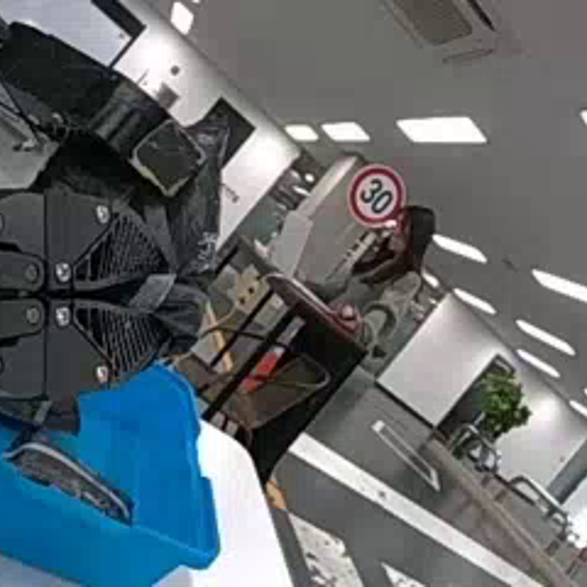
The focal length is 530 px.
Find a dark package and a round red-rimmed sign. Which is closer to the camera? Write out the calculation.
Dark package: at (74, 478), depth: about 43.3 cm
Round red-rimmed sign: at (375, 194), depth: about 384.4 cm
Depths: 43.3 < 384.4
Answer: dark package
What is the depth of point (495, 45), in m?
2.948
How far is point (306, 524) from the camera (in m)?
2.778
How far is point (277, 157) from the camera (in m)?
6.606
